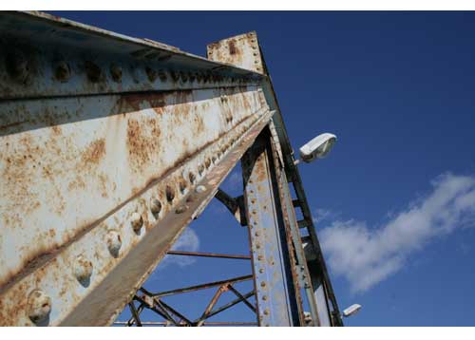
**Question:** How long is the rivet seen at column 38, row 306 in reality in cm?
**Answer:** Somewhere around 3.6cm.

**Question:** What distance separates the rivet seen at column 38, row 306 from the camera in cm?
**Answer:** It's roughly 62.0cm from the lens.

